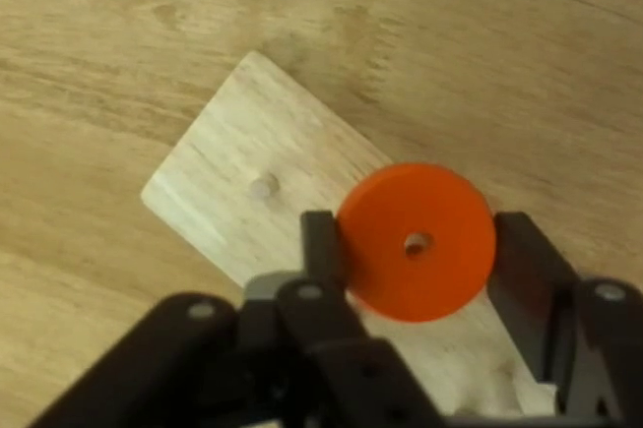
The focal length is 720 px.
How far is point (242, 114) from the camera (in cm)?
20.1
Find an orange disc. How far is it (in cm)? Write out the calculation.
Location: (436, 285)
Opposite edges: (409, 163), (428, 321)
Apparent span = √((428 - 409)² + (321 - 163)²) = 159 px
Real span ≈ 3.7 cm
Depth = focal length · real span / apparent span = 720 · 3.7 / 159 = 16.8 cm
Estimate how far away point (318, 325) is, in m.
0.116
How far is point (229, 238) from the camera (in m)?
0.203
